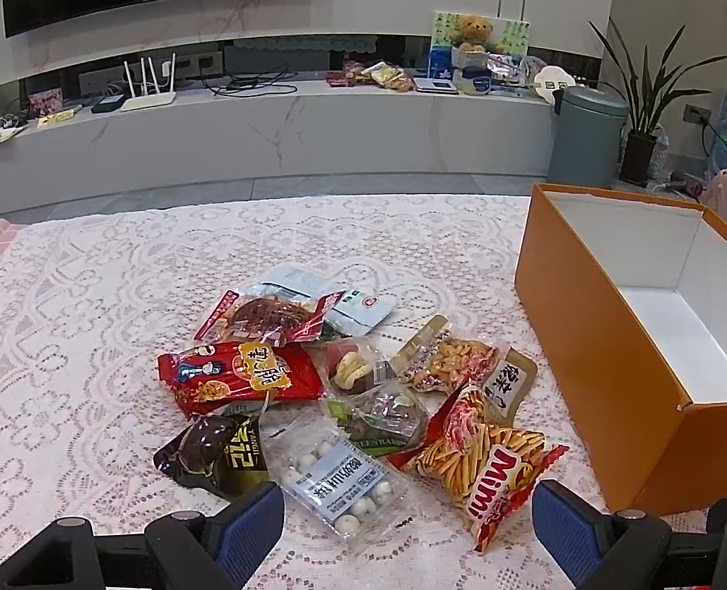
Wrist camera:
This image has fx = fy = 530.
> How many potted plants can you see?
There is one potted plant.
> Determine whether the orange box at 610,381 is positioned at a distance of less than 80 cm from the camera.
Yep.
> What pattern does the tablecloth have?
The tablecloth has a lacy floral pattern.
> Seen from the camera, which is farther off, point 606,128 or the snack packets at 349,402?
point 606,128
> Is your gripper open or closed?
It is open.
